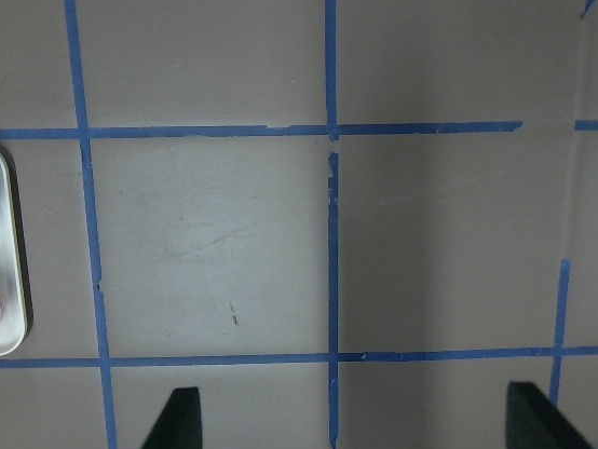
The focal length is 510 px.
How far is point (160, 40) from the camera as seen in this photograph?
46.1 centimetres

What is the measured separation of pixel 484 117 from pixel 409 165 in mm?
84

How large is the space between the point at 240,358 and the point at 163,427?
0.433 m

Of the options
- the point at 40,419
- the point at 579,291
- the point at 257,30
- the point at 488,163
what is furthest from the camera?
the point at 40,419

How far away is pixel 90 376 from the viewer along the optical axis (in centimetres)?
54.5

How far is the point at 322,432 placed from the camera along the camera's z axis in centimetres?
56.2

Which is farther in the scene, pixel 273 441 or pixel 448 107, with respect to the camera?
pixel 273 441

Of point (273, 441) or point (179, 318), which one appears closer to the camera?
point (179, 318)

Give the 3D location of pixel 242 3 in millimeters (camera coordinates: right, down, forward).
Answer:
(-51, -199, 452)

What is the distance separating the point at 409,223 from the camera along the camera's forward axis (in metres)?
0.503

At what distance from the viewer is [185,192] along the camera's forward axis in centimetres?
49.6

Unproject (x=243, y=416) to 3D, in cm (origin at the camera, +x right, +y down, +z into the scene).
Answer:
(-6.0, 20.8, 55.6)

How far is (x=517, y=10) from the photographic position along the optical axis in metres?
0.452

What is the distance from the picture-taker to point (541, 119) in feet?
1.563

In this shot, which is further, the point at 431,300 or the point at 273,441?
the point at 273,441

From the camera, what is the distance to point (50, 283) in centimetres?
52.0

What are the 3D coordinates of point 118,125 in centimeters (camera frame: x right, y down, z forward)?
(-17.0, -9.3, 48.0)

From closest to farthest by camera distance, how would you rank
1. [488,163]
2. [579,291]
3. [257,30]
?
1. [257,30]
2. [488,163]
3. [579,291]

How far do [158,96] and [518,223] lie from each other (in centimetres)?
37.4

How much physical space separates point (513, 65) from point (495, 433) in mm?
397

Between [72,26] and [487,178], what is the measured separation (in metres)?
0.413

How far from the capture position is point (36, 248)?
0.511 meters

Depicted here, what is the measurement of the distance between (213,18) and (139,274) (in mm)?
258
